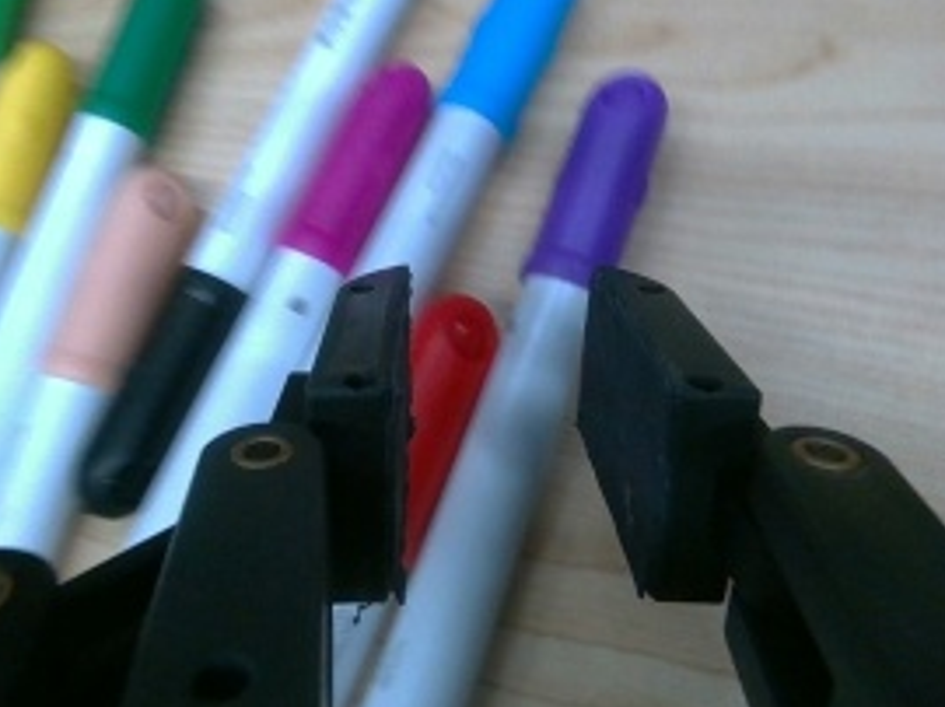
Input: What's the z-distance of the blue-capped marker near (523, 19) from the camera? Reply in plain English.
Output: The camera sees the blue-capped marker near (523, 19) at a depth of 15 cm.
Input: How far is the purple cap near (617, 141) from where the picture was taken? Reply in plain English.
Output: The purple cap near (617, 141) has a depth from the camera of 14 cm.
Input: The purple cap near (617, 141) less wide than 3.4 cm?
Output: yes
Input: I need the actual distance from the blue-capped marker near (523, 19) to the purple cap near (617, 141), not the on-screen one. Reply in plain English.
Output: The actual distance between the blue-capped marker near (523, 19) and the purple cap near (617, 141) is close to 3 cm.
